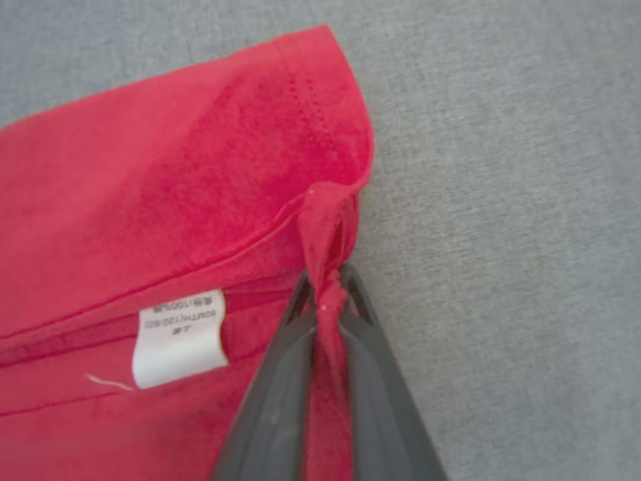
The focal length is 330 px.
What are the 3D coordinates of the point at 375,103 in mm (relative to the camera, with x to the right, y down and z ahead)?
(19, -47, 112)

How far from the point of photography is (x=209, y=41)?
4.74 inches

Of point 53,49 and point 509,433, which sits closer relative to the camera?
point 509,433

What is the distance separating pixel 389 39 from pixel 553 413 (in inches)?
5.37

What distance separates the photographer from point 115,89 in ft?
0.373

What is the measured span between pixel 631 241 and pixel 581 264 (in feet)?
0.069

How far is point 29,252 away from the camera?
0.340 ft

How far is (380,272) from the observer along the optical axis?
10.2 centimetres

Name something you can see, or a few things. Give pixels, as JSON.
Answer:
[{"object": "white care label", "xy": [180, 327]}]

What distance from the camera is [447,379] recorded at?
0.097m

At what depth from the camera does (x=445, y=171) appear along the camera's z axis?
10.7 centimetres

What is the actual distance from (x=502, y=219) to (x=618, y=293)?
44 mm

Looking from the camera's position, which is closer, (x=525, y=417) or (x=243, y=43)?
(x=525, y=417)

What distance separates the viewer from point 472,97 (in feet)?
0.367

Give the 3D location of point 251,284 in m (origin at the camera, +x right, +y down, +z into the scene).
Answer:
(-0.020, 0.013, 0.099)

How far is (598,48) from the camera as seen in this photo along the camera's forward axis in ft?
0.372

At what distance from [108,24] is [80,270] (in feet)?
0.313
